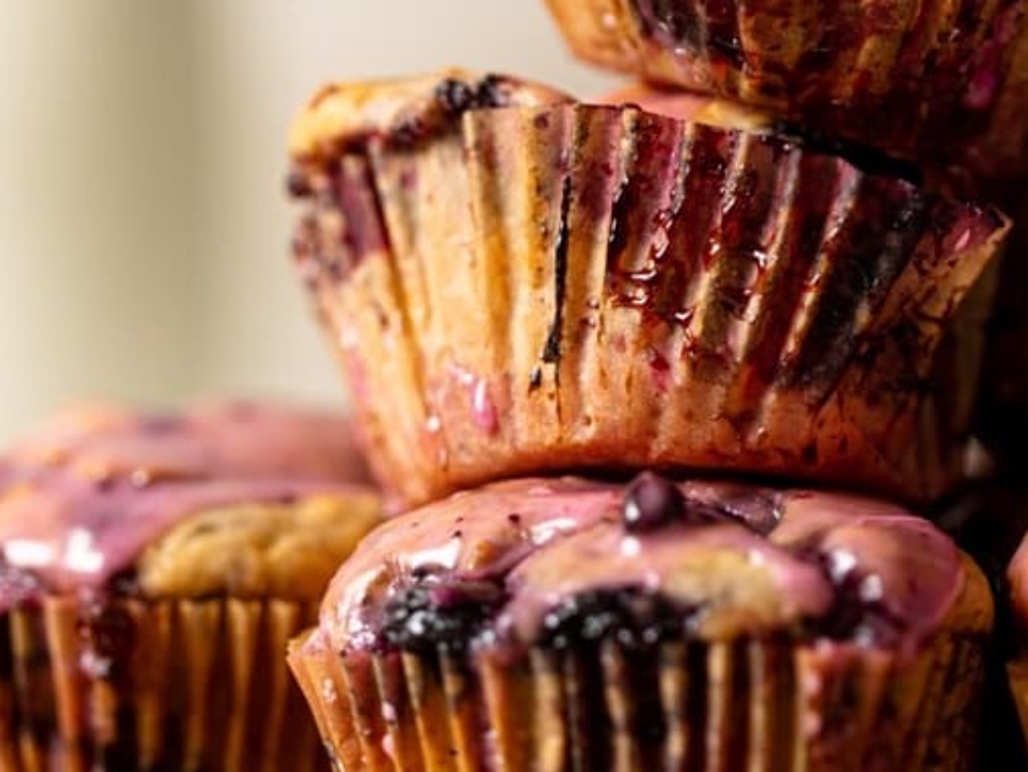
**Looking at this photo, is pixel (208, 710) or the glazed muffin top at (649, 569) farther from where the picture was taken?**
pixel (208, 710)

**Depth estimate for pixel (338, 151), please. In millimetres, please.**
400

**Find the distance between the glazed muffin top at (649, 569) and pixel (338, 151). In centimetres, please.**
7.1

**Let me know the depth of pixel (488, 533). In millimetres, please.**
364

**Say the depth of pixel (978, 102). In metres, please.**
0.386

